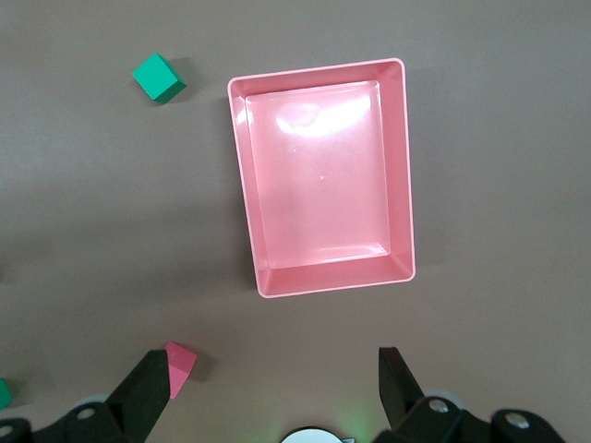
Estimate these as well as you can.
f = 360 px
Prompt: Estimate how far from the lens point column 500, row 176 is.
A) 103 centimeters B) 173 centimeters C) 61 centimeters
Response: C) 61 centimeters

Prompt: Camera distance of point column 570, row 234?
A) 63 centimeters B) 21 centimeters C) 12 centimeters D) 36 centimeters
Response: A) 63 centimeters

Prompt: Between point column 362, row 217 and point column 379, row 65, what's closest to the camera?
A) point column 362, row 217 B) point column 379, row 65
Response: B) point column 379, row 65

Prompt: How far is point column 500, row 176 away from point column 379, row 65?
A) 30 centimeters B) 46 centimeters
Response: A) 30 centimeters

